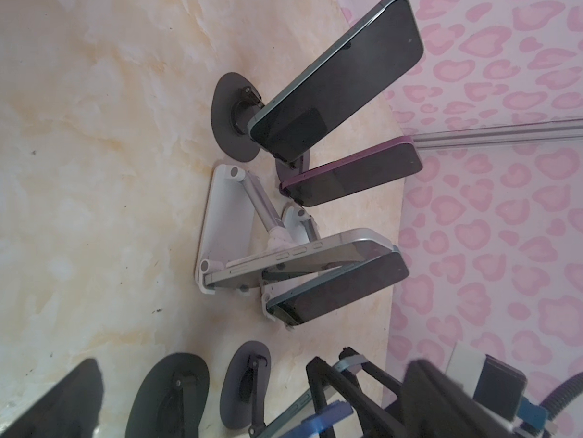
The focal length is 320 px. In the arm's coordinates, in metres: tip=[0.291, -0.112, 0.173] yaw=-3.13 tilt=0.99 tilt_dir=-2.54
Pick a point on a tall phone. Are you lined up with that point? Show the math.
Tall phone: at (378, 50)
Where the gripper would land if it went straight down: (33, 287)
Error right in the picture ≈ 0.179 m
Error up in the picture ≈ 0.155 m
Picture right, in the arm's axes = (cos(yaw), sin(yaw)) = (cos(-3.13), sin(-3.13)) = (-1.000, -0.012)
Picture up, in the arm's axes = (-sin(yaw), cos(yaw)) = (0.012, -1.000)
Move = error right × picture right + error up × picture up = 0.179 × (-1.000, -0.012) + 0.155 × (0.012, -1.000) = (-0.177, -0.157) m
Goal = tip + move = (0.291, -0.112) + (-0.177, -0.157) = (0.114, -0.269) m
Length of the move = √((-0.177)² + (-0.157)²) = 0.237 m
Lined up (within 0.02 m)? 0.237 ≥ 0.02, so no
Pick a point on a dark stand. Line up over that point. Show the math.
Dark stand: at (163, 425)
Where the gripper would land if it went straight down: (33, 287)
Error right in the picture ≈ 0.093 m
Error up in the picture ≈ -0.124 m
Picture right, in the arm's axes = (cos(yaw), sin(yaw)) = (cos(-3.13), sin(-3.13)) = (-1.000, -0.012)
Picture up, in the arm's axes = (-sin(yaw), cos(yaw)) = (0.012, -1.000)
Move = error right × picture right + error up × picture up = 0.093 × (-1.000, -0.012) + (-0.124) × (0.012, -1.000) = (-0.094, 0.123) m
Goal = tip + move = (0.291, -0.112) + (-0.094, 0.123) = (0.197, 0.011) m
Length of the move = √((-0.094)² + 0.123²) = 0.155 m
Lined up before moving (within 0.02 m)? 0.155 ≥ 0.02, so no
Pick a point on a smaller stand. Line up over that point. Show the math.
Smaller stand: at (246, 379)
Where the gripper would land if it went straight down: (33, 287)
Error right in the picture ≈ 0.198 m
Error up in the picture ≈ -0.131 m
Picture right, in the arm's axes = (cos(yaw), sin(yaw)) = (cos(-3.13), sin(-3.13)) = (-1.000, -0.012)
Picture up, in the arm's axes = (-sin(yaw), cos(yaw)) = (0.012, -1.000)
Move = error right × picture right + error up × picture up = 0.198 × (-1.000, -0.012) + (-0.131) × (0.012, -1.000) = (-0.200, 0.129) m
Goal = tip + move = (0.291, -0.112) + (-0.200, 0.129) = (0.091, 0.017) m
Length of the move = √((-0.200)² + 0.129²) = 0.238 m
Lined up before moving (within 0.02 m)? 0.238 ≥ 0.02, so no
